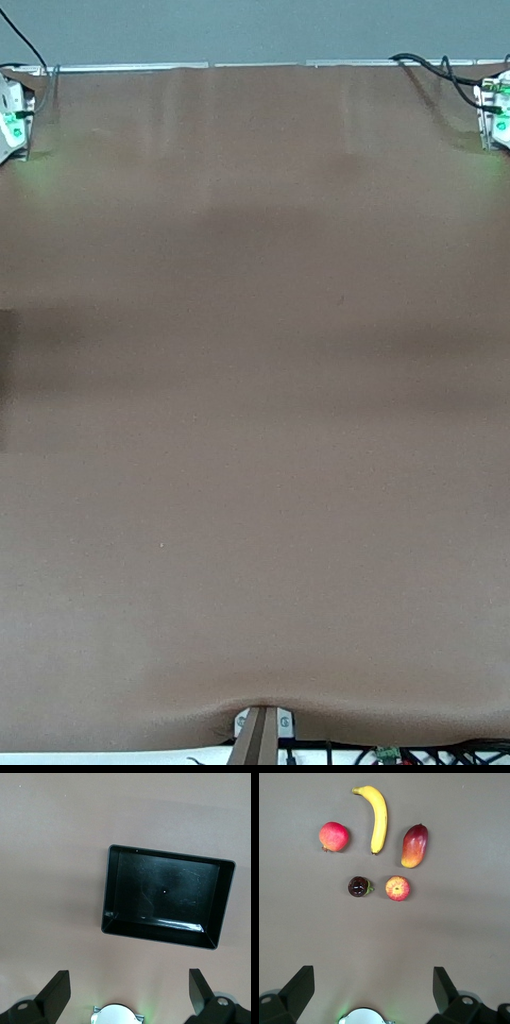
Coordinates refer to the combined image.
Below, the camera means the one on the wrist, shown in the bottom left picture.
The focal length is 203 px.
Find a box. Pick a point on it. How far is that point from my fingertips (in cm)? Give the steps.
Where the fingertips would meet: pixel (129, 973), depth ≈ 16.4 cm
Box: pixel (169, 853), depth ≈ 53.5 cm
Forward = object depth − fingertip depth = 53.5 − 16.4 = 37.1 cm
Right of the fingertips ≈ 8.0 cm
Down from the fingertips ≈ -18.0 cm
Distance = √(forward² + right² + down²) = √(37.1² + 8.0² + (-18.0)²) = 42.0 cm
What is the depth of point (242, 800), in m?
0.555
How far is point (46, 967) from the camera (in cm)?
71.6
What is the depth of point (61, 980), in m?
0.133
